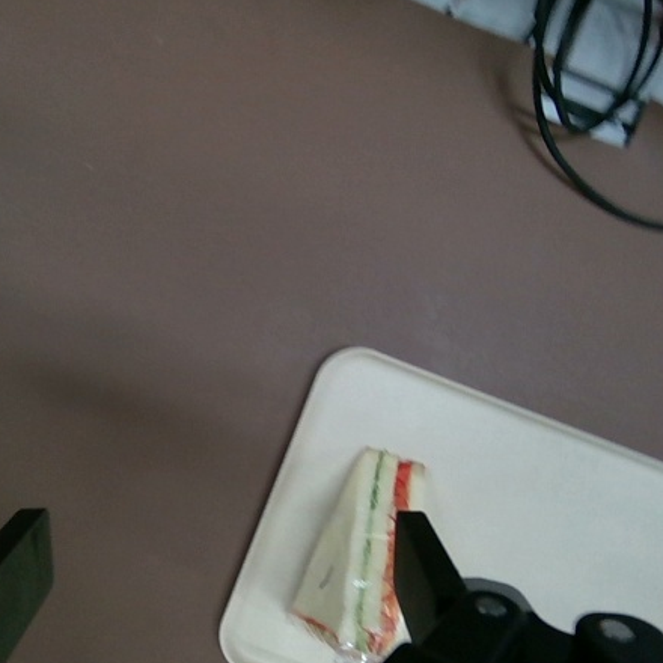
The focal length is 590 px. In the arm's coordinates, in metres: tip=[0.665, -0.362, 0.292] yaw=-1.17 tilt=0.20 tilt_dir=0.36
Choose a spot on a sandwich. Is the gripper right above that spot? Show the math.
Sandwich: at (365, 558)
Going straight down, the gripper lands at: (250, 412)
Error right in the picture ~ 0.075 m
Error up in the picture ~ -0.088 m
Picture right, in the arm's axes = (cos(yaw), sin(yaw)) = (cos(-1.17), sin(-1.17)) = (0.390, -0.921)
Picture up, in the arm's axes = (-sin(yaw), cos(yaw)) = (0.921, 0.390)
Move = error right * picture right + error up * picture up = 0.075 * (0.390, -0.921) + (-0.088) * (0.921, 0.390) = (-0.052, -0.103) m
Goal = tip + move = (0.665, -0.362) + (-0.052, -0.103) = (0.613, -0.465) m
Length of the move = sqrt((-0.052)**2 + (-0.103)**2) = 0.115 m
Lined up (within 0.02 m)? 0.115 >= 0.02, so no
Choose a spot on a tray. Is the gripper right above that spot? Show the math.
Tray: at (568, 522)
Going straight down, the gripper lands at: (250, 412)
Error right in the picture ~ 0.246 m
Error up in the picture ~ -0.089 m
Picture right, in the arm's axes = (cos(yaw), sin(yaw)) = (cos(-1.17), sin(-1.17)) = (0.390, -0.921)
Picture up, in the arm's axes = (-sin(yaw), cos(yaw)) = (0.921, 0.390)
Move = error right * picture right + error up * picture up = 0.246 * (0.390, -0.921) + (-0.089) * (0.921, 0.390) = (0.014, -0.261) m
Goal = tip + move = (0.665, -0.362) + (0.014, -0.261) = (0.679, -0.623) m
Length of the move = sqrt(0.014**2 + (-0.261)**2) = 0.261 m
Lined up (within 0.02 m)? 0.261 >= 0.02, so no
